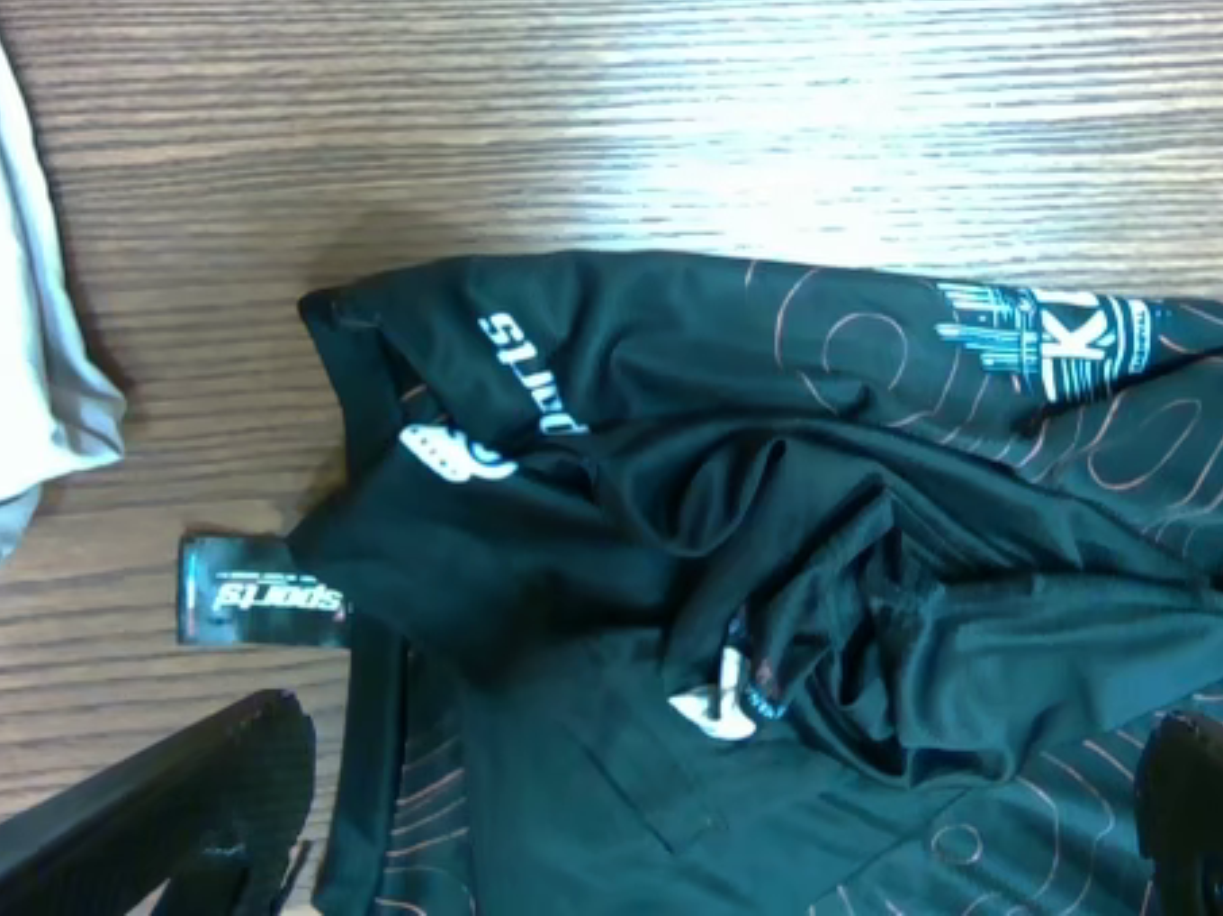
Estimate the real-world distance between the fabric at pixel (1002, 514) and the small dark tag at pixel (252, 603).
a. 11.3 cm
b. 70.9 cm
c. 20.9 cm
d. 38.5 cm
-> c
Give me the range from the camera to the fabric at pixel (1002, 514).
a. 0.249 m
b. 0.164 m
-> a
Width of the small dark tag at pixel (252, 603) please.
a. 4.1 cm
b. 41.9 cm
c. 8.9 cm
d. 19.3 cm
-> a
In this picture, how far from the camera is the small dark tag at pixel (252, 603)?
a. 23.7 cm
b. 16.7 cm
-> a
